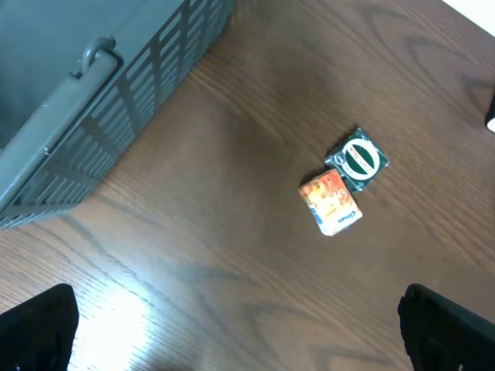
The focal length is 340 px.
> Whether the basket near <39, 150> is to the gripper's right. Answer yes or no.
no
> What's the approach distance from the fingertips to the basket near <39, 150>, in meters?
approx. 0.084 m
